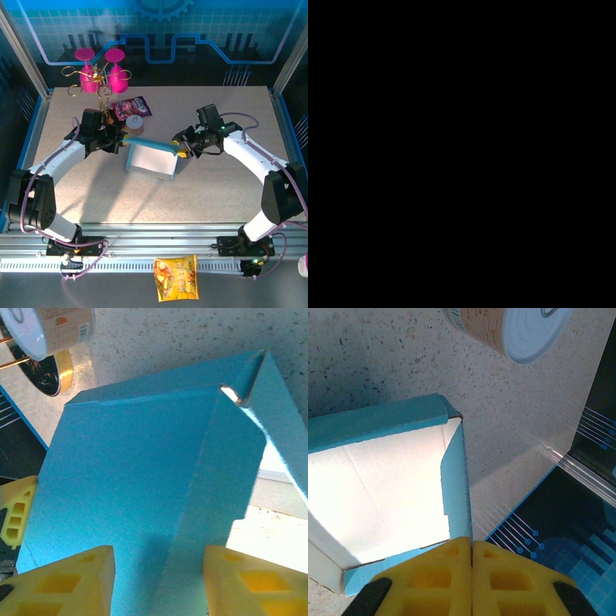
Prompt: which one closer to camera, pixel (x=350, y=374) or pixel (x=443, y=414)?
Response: Pixel (x=443, y=414)

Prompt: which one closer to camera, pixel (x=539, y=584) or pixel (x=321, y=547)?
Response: Pixel (x=539, y=584)

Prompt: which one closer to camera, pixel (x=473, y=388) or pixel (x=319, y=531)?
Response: Pixel (x=319, y=531)

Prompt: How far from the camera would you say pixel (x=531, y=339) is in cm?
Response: 17 centimeters

